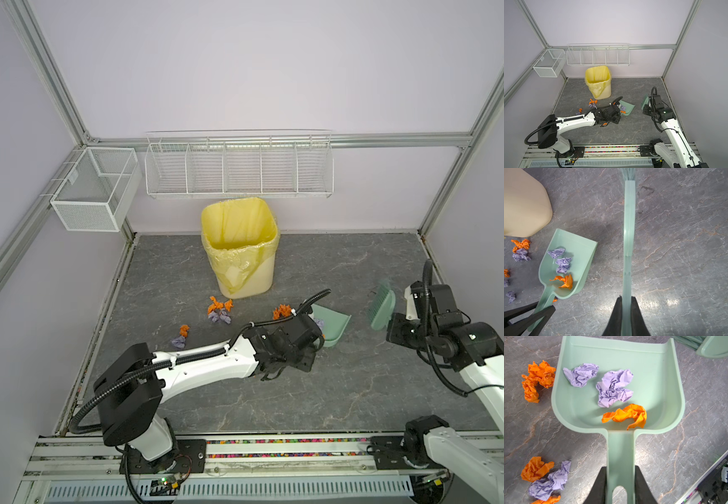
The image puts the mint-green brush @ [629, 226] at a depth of 83mm.
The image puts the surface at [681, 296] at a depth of 227mm.
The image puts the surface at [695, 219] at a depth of 222mm.
